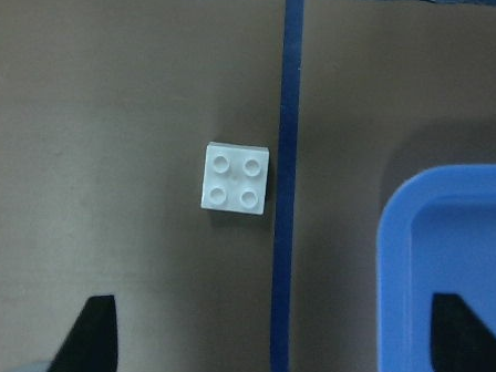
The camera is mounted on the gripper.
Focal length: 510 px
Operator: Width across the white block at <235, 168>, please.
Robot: 32 mm
